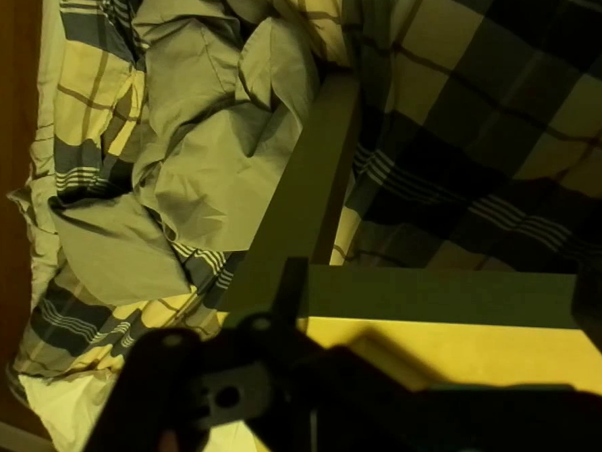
1. Depth of the spot at pixel x=5, y=315 from the viewer? Roughly is fine.
2266 mm
2. Which one is closer up, the spot at pixel x=16, y=368 or the spot at pixel x=230, y=101?
the spot at pixel x=230, y=101
3. Find the depth of the spot at pixel x=272, y=166. Roughly is fine.
585 mm
4. Guess how far the spot at pixel x=376, y=350 is from the lens. Roughly is fine.
308 mm
5. How far is it from the spot at pixel x=5, y=315 over to the spot at pixel x=272, y=166? Roughly is fine.
2137 mm
6. Between the spot at pixel x=16, y=368 and the spot at pixel x=50, y=315, what's the distance? Roughly is fine.
223 mm
7. Is the separation between the spot at pixel x=50, y=315 and the camera under 600 mm? (yes/no)
no
